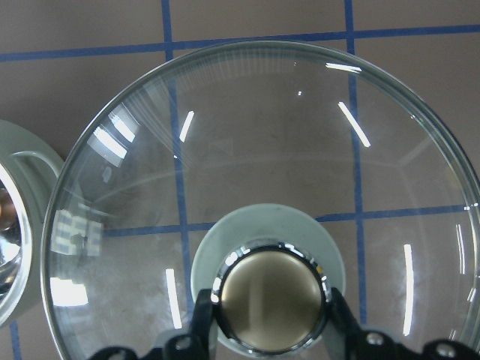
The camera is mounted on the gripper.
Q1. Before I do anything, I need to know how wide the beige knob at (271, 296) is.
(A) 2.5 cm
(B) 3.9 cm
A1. B

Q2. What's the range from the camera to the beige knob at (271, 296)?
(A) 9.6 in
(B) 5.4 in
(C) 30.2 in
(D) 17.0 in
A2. B

